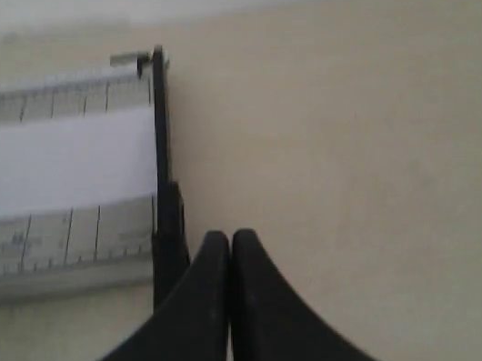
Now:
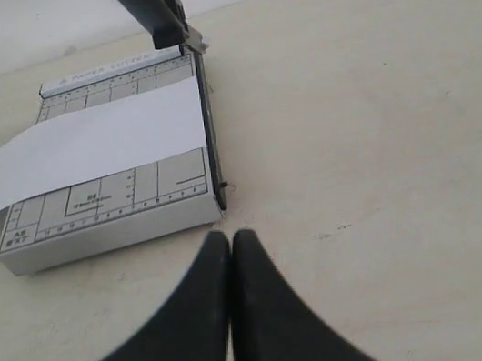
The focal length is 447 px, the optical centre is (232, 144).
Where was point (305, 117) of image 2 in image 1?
[262, 167]
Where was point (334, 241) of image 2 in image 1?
hidden
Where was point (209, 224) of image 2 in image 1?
[149, 280]
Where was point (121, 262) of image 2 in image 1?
[44, 314]
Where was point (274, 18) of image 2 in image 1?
[240, 43]
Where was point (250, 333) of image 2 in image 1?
on the gripper
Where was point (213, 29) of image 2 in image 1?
[174, 42]
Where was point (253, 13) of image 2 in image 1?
[219, 32]
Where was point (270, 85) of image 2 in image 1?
[229, 123]
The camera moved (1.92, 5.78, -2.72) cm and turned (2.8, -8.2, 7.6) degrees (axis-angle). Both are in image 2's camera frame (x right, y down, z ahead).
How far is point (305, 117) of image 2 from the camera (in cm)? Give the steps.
Same point in image 1: (262, 167)
Lens distortion: small
Without the rotation = (262, 167) rotated by (-2.8, 8.2, -7.6) degrees = (332, 181)
Shift in y = 181 - 117 = 64 px
Pixels from centre = 181 - 144 = 37 px
Depth = (focal length * move down - pixels from centre * move ahead) / shift = (447 * 5.78 - 37 * (-2.72)) / 64 = (2583.66 - (-100.64)) / 64 = 2684.3 / 64 = 41.9 cm
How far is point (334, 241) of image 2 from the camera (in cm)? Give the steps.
Same point in image 1: hidden, so can't triangulate
Depth by eye: about 32.2 cm
